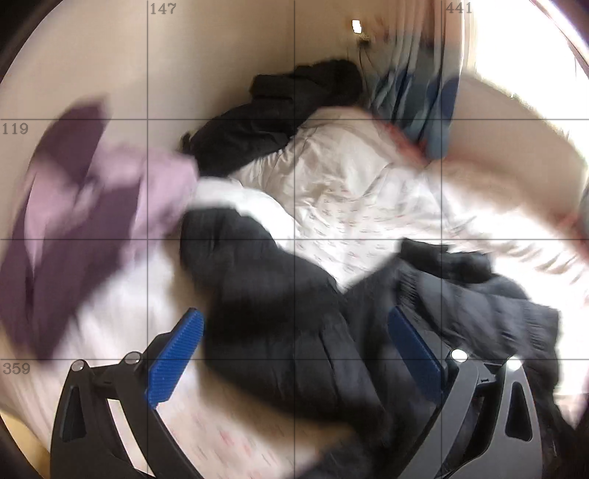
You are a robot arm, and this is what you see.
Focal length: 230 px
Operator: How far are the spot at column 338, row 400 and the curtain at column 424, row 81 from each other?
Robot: 93.8cm.
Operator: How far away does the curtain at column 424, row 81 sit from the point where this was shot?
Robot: 56.0cm.
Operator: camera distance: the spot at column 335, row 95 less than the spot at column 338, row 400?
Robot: No.
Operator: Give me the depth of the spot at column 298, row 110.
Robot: 60.6cm.
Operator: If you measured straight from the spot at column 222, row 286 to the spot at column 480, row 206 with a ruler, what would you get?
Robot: 76.6cm.
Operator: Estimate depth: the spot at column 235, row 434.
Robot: 20.2cm.
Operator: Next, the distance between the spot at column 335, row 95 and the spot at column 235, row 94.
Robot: 39.6cm.
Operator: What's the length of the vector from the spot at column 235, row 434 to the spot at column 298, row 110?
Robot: 76.3cm.
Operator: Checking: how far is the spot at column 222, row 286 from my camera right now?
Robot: 22.7cm.
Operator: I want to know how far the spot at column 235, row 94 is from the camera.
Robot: 75.3cm.
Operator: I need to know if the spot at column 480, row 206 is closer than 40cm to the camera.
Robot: No.
